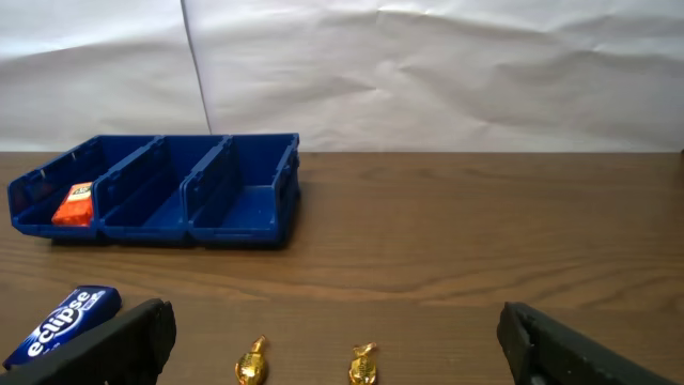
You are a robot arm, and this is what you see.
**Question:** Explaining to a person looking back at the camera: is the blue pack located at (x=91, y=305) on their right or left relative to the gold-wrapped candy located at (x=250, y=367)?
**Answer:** right

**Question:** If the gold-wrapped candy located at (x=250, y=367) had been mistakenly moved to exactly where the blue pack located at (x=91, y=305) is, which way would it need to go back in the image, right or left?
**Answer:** right

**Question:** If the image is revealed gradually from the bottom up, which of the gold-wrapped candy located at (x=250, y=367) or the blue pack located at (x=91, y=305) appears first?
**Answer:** the gold-wrapped candy

